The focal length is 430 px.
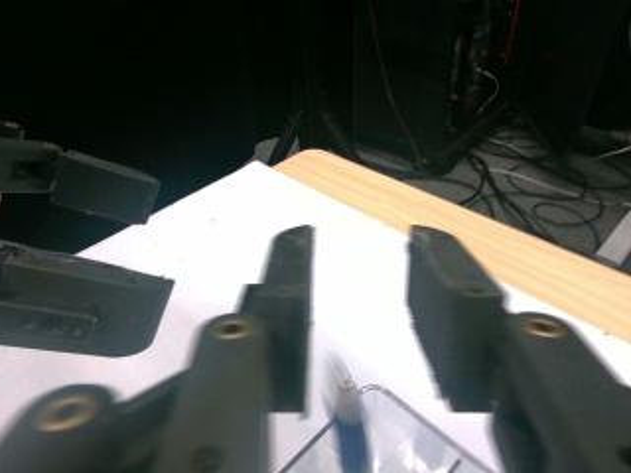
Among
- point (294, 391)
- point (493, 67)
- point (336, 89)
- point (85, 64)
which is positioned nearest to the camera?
point (294, 391)

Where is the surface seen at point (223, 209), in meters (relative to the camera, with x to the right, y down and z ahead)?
(-0.097, -0.028, 0.455)

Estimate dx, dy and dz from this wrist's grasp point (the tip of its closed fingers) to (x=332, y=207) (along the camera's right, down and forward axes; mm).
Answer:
(7, -36, 333)

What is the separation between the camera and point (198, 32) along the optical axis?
1138mm

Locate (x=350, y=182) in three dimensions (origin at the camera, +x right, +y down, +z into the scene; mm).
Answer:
(41, -65, 512)

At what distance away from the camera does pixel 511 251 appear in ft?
1.322

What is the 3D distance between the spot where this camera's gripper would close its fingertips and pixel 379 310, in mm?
233

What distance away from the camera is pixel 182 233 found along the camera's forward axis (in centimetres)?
42.7

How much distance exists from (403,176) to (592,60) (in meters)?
0.669

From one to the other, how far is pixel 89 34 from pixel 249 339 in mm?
1110

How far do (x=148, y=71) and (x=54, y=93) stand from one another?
0.228 meters

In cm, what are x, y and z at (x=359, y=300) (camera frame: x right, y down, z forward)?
(3.6, 5.1, 34.4)

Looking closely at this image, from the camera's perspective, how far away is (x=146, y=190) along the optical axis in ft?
0.668

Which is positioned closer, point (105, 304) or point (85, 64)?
point (105, 304)

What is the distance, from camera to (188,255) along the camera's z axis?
401mm

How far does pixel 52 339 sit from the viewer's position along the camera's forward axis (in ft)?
0.344

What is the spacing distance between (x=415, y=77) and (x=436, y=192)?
408 mm

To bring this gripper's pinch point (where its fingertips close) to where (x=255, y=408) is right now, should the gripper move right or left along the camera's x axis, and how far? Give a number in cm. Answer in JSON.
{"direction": "left", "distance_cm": 1.8}

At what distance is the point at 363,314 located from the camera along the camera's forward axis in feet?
1.093

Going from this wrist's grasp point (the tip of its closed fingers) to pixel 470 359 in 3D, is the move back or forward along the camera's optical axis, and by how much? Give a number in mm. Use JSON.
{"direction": "back", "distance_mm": 43}

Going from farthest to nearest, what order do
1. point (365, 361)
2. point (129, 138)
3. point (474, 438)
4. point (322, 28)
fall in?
point (322, 28), point (129, 138), point (365, 361), point (474, 438)

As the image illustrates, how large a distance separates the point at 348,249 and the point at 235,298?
11.0 centimetres

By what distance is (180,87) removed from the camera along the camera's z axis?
114.9 centimetres

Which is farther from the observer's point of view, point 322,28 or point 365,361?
point 322,28

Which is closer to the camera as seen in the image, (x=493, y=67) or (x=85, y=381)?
(x=85, y=381)

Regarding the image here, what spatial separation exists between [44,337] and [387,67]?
1.441m

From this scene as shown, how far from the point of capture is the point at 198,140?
1.244 meters
